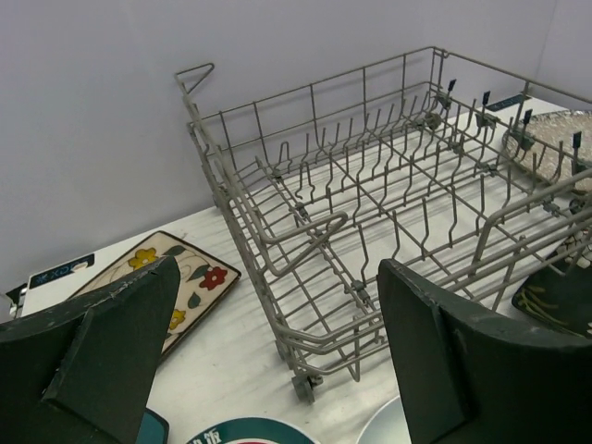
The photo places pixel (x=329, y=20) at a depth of 597 mm.
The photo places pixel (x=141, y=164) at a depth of 602 mm.
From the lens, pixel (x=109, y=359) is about 95 mm away.
